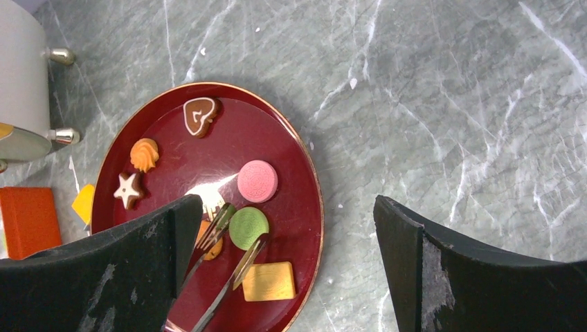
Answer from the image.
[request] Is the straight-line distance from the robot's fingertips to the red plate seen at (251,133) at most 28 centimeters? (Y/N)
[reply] Y
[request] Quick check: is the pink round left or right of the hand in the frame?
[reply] left
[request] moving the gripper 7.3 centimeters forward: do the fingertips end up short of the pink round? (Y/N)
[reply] Y
